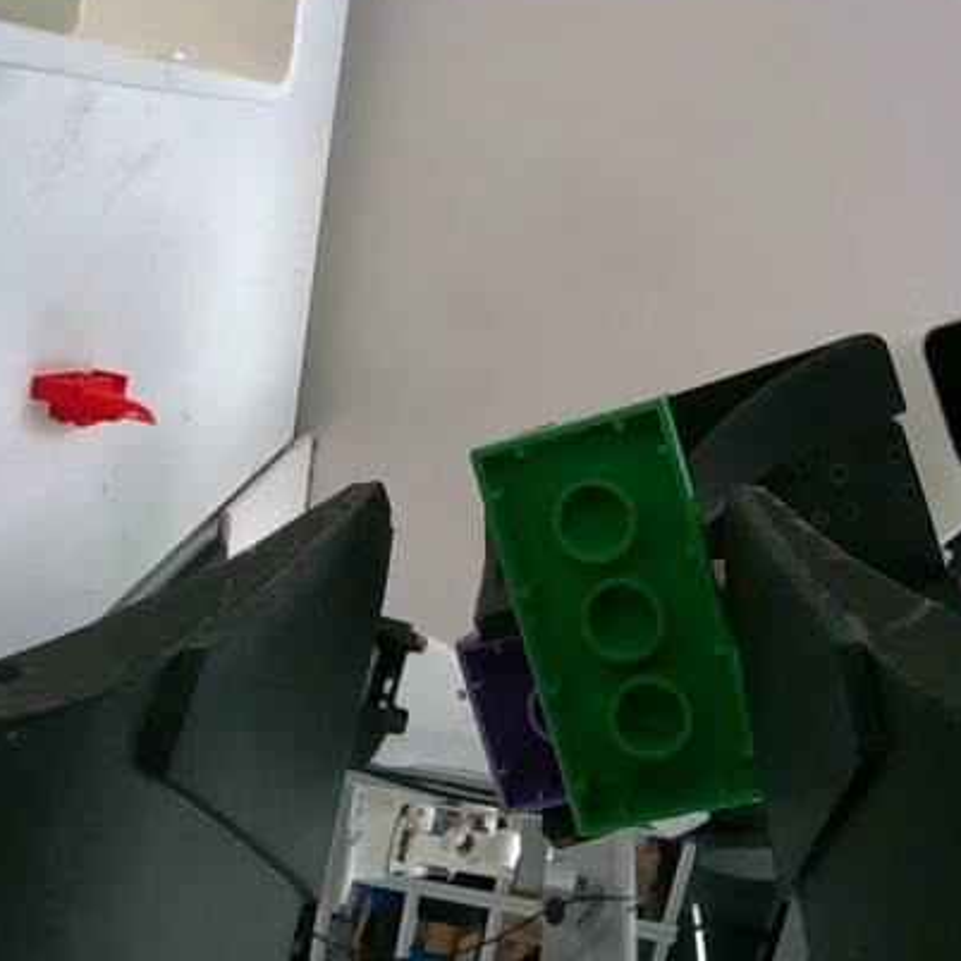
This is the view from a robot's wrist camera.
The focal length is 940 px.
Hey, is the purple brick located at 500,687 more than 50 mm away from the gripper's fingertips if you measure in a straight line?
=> no
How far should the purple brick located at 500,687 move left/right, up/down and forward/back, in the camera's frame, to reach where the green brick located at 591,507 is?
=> 16 mm to the right, 32 mm up, 20 mm back
